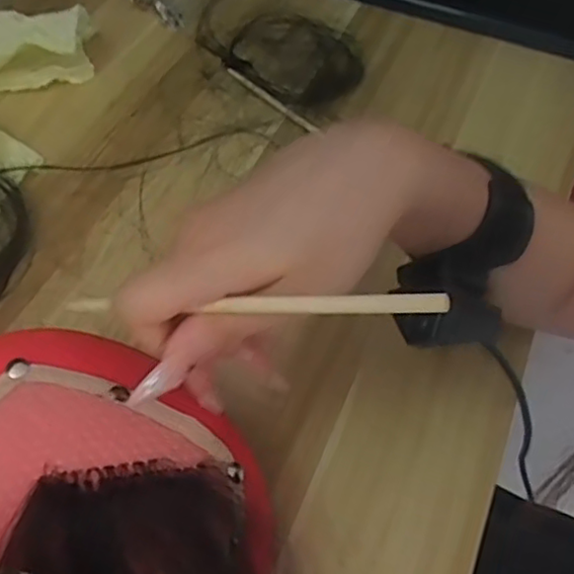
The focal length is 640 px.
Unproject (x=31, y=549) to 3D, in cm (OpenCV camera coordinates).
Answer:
(-9.8, 10.0, 25.1)

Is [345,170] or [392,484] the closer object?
[345,170]

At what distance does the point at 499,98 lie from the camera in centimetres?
55.6

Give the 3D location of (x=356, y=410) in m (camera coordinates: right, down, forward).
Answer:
(0.043, 0.076, 0.400)

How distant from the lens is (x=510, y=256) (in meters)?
0.324

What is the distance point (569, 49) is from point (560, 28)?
33 mm

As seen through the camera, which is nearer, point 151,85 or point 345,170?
point 345,170

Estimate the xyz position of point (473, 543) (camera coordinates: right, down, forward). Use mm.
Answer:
(108, 148, 375)

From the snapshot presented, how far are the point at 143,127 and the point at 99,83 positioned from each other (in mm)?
70

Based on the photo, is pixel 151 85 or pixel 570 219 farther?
pixel 151 85

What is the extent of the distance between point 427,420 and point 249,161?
9.77 inches

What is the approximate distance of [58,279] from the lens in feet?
1.483

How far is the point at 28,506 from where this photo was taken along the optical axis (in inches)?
9.98

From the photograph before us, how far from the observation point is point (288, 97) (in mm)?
559

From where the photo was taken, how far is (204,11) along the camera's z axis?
0.629 meters

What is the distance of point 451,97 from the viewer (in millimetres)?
554

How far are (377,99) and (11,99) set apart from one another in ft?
1.056

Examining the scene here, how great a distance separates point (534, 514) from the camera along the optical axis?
22.84 inches

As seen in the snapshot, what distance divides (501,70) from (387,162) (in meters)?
0.370

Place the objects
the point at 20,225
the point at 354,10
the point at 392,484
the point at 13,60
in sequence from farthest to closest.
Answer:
the point at 354,10
the point at 13,60
the point at 20,225
the point at 392,484

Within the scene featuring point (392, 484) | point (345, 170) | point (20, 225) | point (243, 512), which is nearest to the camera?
point (345, 170)

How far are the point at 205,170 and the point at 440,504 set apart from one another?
29.8cm

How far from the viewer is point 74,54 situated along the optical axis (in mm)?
538
